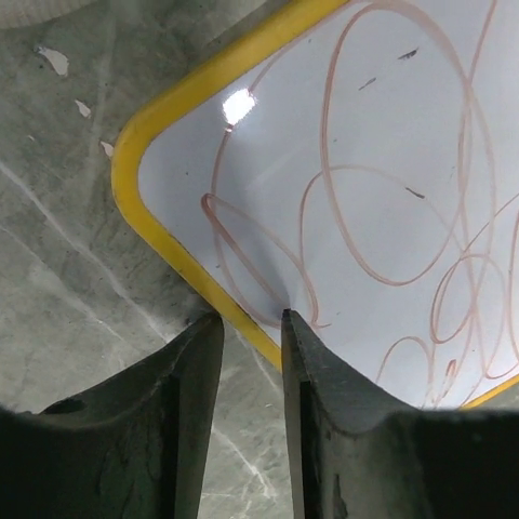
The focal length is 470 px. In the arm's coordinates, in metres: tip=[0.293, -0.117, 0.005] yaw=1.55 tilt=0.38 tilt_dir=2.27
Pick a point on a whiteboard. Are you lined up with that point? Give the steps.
Whiteboard: pixel (442, 183)
Spot straight below the gripper: (245, 317)
Offset right in the image ≈ 0.060 m
Offset up in the image ≈ 0.039 m
Image right, in the arm's axes = (cos(yaw), sin(yaw)) = (cos(1.55), sin(1.55)) = (0.021, 1.000)
Image up, in the arm's axes = (-sin(yaw), cos(yaw)) = (-1.000, 0.021)
Move = offset right * image right + offset up * image up = 0.060 * (0.021, 1.000) + 0.039 * (-1.000, 0.021) = (-0.038, 0.061) m
New position = tip + move = (0.293, -0.117) + (-0.038, 0.061) = (0.255, -0.056) m
Distance to move = sqrt((-0.038)^2 + 0.061^2) = 0.072 m
Lined up (within 0.02 m)? 0.072 >= 0.02, so no
